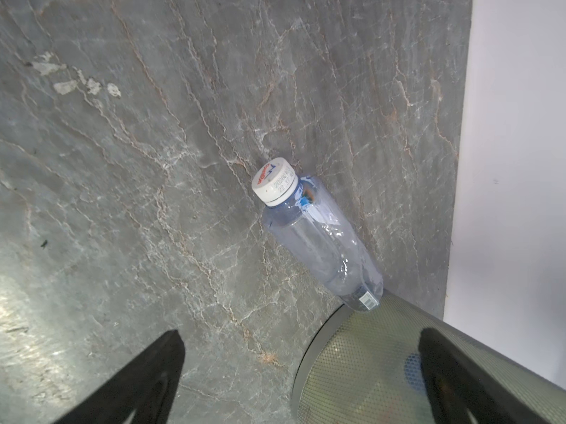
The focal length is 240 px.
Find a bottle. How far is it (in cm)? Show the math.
Location: (304, 218)
Opposite edges: (297, 258), (342, 213)
Size in the image = √((342 − 297)² + (258 − 213)²) = 64 px
True size ≈ 5.0 cm
Depth = focal length × true size / size in the image = 240 × 5.0 / 64 = 18.8 cm
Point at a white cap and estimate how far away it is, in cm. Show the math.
Location: (275, 178)
Opposite edges: (259, 197), (291, 167)
Size in the image = √((291 − 259)² + (197 − 167)²) = 44 px
True size ≈ 3.1 cm
Depth = focal length × true size / size in the image = 240 × 3.1 / 44 = 16.9 cm
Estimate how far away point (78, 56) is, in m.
0.13
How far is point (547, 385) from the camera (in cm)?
20.1
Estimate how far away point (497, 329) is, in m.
0.45
